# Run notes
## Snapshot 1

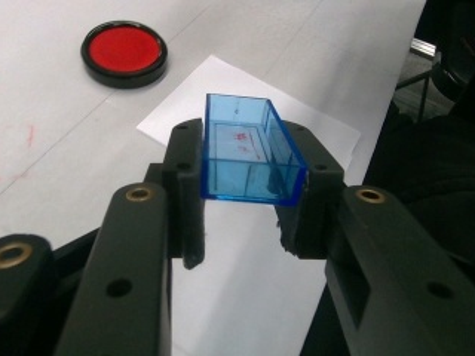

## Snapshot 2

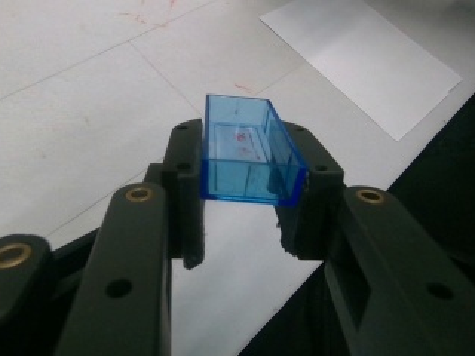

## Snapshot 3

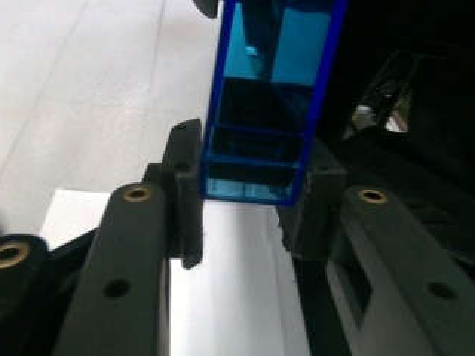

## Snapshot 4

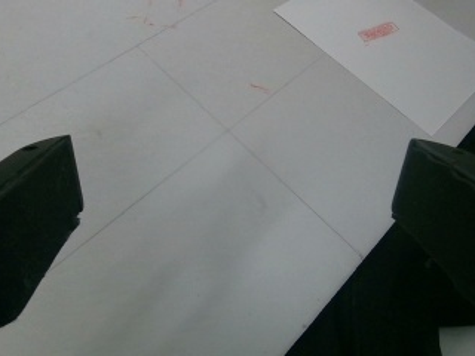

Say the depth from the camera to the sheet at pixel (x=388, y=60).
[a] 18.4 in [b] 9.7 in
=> b
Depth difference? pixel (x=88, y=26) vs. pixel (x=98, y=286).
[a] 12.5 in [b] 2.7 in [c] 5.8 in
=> b
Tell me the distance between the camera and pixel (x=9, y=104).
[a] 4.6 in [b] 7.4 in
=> b
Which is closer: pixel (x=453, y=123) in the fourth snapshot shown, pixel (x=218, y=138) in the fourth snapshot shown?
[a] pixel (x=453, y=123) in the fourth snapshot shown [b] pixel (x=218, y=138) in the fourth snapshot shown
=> b
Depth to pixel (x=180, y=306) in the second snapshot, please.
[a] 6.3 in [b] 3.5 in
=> a
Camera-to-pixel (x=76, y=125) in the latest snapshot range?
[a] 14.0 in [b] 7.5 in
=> b
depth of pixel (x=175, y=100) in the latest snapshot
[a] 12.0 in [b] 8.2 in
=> b
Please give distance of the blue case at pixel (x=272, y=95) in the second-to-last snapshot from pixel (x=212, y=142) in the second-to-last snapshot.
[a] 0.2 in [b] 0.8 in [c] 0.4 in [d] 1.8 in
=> b
